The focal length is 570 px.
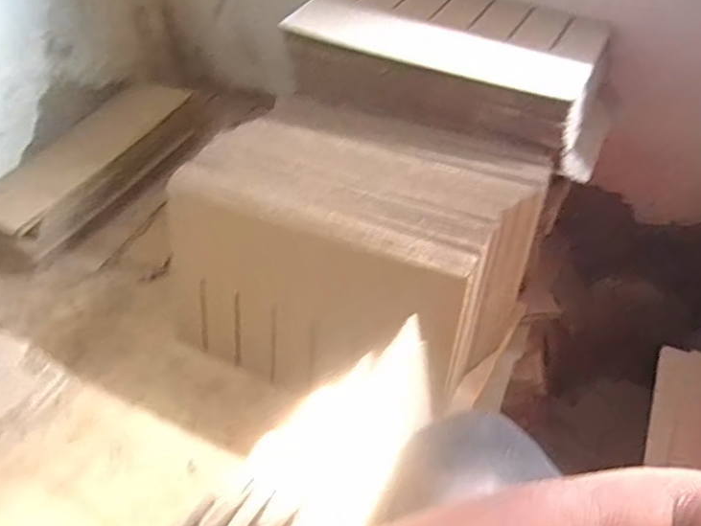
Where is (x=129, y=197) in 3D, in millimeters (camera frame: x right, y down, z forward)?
(-348, -102, 912)

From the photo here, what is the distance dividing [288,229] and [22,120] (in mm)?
560

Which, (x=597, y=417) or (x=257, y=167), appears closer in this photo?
(x=257, y=167)

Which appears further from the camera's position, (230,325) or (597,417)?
(597,417)

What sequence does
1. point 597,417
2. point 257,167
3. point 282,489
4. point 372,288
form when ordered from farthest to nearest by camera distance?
point 597,417 → point 257,167 → point 372,288 → point 282,489

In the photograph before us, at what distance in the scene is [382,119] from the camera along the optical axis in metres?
0.688

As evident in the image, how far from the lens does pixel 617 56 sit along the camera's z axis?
2.345ft

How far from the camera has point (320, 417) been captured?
0.409 m

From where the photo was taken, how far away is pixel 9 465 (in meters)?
0.621

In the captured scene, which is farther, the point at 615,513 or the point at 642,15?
the point at 642,15

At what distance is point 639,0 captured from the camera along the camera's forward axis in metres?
0.656

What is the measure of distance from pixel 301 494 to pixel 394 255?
0.237m

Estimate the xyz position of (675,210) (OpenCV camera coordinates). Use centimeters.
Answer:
(47.0, -7.6, 81.5)

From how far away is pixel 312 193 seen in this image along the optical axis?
591mm

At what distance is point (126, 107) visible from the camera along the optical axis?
0.959 meters

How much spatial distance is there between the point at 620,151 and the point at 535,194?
0.971ft

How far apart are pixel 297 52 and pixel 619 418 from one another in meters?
0.862

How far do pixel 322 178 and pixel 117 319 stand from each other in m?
0.349

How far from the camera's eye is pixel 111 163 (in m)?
0.891

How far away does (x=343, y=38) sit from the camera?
65.6 cm

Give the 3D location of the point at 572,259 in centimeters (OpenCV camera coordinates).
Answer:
(36.2, -0.6, 91.7)

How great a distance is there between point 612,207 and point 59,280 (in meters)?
0.811

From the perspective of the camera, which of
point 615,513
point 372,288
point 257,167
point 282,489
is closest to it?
point 615,513
